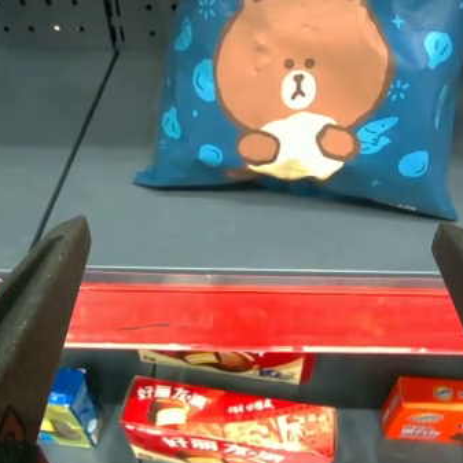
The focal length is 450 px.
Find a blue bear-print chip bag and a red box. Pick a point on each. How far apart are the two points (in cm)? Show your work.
Blue bear-print chip bag: pixel (304, 96), depth ≈ 23.6 cm
Red box: pixel (228, 419), depth ≈ 53.1 cm
Difference across the image ≈ 28.5 cm
Depth difference = 53.1 - 23.6 = 29.5 cm
Total distance = sqrt(difference across the image^2 + depth difference^2) = sqrt(28.5^2 + 29.5^2) = 41.0 cm
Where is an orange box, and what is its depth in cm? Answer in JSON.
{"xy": [441, 410], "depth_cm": 58.1}
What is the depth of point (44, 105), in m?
0.389
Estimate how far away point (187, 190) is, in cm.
31.7
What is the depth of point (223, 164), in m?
0.268
